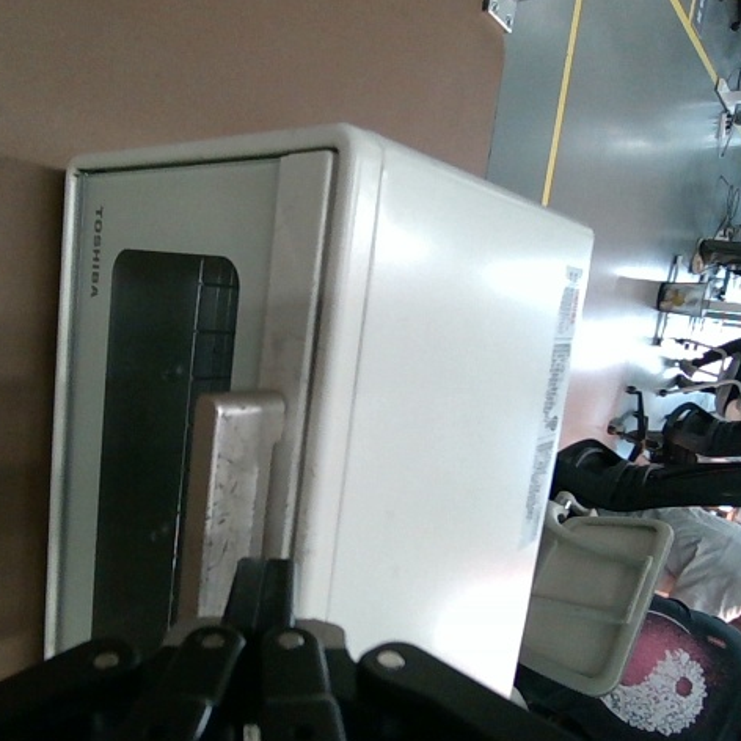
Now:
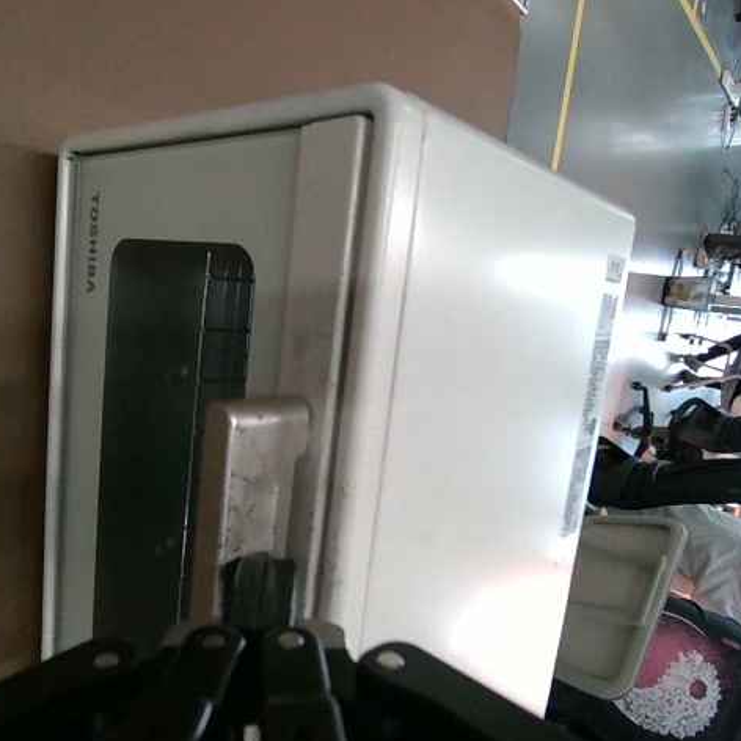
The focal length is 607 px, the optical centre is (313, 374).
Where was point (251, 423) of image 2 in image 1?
[235, 412]
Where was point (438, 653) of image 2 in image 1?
[403, 623]
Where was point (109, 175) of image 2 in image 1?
[111, 191]
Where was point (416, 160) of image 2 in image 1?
[376, 189]
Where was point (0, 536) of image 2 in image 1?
[8, 520]
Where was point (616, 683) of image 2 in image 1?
[601, 680]
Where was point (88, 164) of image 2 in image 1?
[93, 180]
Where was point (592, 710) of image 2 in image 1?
[580, 707]
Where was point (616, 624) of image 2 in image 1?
[602, 622]
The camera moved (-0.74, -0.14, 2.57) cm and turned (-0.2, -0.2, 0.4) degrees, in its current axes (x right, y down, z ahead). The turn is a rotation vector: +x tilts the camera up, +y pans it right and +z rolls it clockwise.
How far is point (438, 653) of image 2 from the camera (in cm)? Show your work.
Match in image 1: (403, 623)
Lens distortion: small
Without the rotation = (403, 623) rotated by (0.2, 0.2, -0.4) degrees = (407, 620)
Shift in y = 620 - 653 = -33 px
Pixels from centre = 620 - 374 = 246 px
Depth = (focal length * move down - pixels from centre * move ahead) / shift = (607 * (-0.14) - 246 * 2.57) / (-33) = (-84.98 - 632.22) / (-33) = -717.2 / (-33) = 21.7 cm
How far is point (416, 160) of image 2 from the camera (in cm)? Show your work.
Match in image 1: (376, 189)
Lens distortion: small
Without the rotation = (376, 189) rotated by (0.2, 0.2, -0.4) degrees = (377, 186)
Shift in x = 377 - 416 = -39 px
Pixels from centre = 377 - 313 = 64 px
Depth = (focal length * move right - pixels from centre * move ahead) / shift = (607 * (-0.74) - 64 * 2.57) / (-39) = (-449.18 - 164.48) / (-39) = -613.66 / (-39) = 15.7 cm
